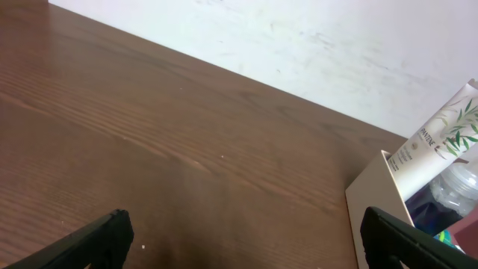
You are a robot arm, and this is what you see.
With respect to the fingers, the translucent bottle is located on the right.
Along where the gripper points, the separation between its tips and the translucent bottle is 14 cm.
